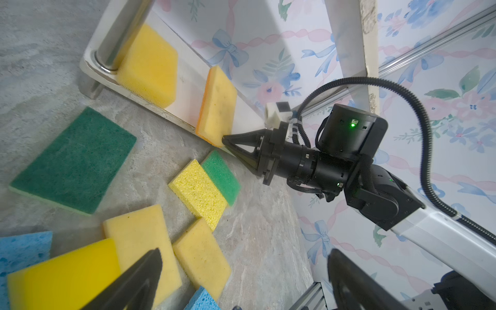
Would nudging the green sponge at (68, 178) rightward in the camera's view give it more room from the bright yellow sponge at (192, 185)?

no

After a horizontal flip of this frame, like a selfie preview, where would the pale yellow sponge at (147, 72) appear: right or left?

right

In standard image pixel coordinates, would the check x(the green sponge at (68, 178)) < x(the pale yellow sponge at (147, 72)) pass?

yes

